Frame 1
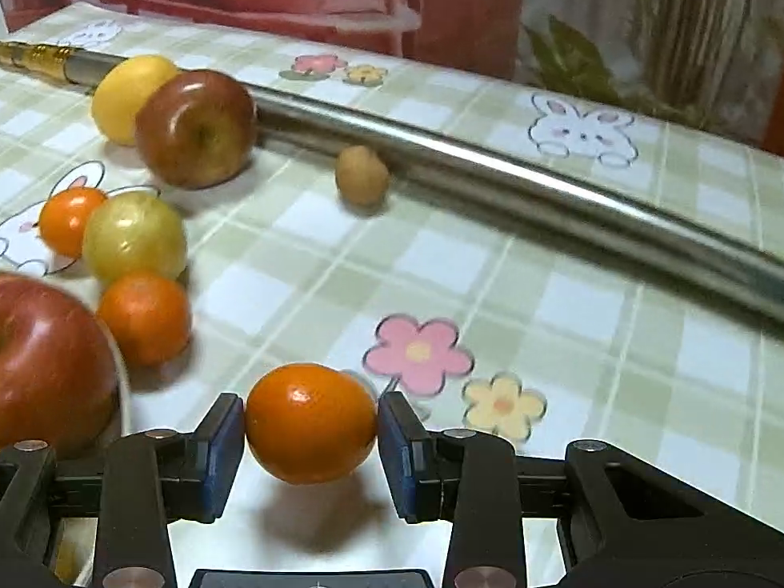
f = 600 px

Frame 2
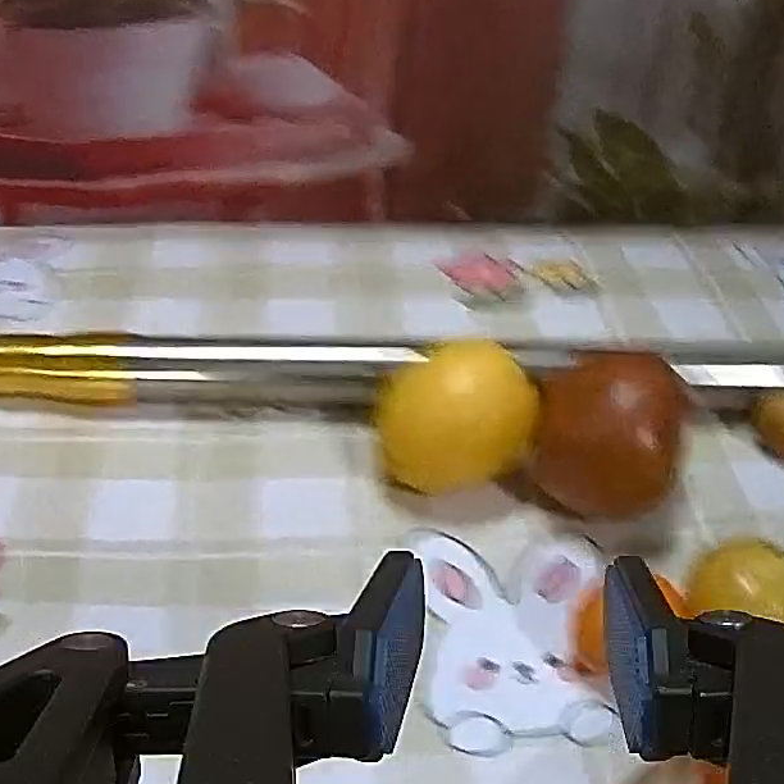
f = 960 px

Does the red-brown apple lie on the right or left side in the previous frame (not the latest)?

Left.

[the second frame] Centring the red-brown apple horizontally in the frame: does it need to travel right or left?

Left.

